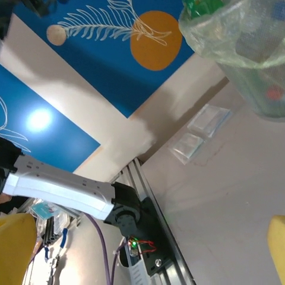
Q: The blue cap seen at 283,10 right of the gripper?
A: Yes
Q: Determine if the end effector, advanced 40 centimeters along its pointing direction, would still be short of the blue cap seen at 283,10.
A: No
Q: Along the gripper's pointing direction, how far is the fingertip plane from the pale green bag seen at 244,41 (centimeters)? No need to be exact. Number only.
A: 32
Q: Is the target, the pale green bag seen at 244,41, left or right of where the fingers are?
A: right
